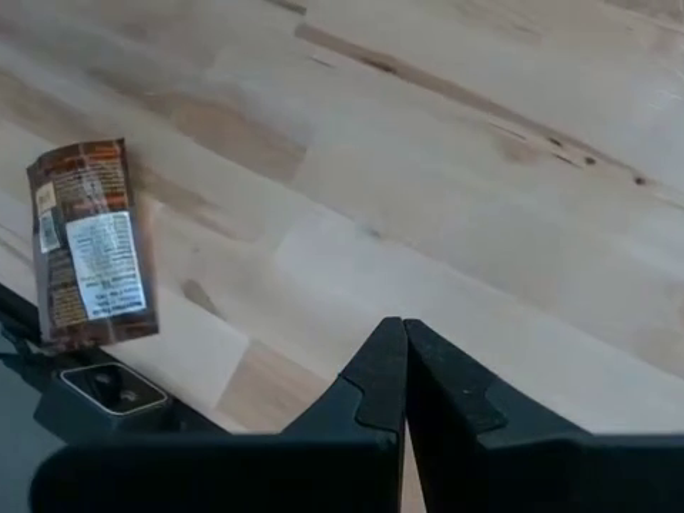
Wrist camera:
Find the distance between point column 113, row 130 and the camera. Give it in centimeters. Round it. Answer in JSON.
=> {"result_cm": 31}
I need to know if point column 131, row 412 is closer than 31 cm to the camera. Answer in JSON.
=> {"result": true}
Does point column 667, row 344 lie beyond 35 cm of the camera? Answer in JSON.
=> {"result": false}
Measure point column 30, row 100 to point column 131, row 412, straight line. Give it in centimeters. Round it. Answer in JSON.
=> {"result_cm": 24}
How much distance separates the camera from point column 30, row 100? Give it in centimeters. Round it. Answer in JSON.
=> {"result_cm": 33}
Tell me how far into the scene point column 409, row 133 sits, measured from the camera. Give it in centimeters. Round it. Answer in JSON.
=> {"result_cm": 27}
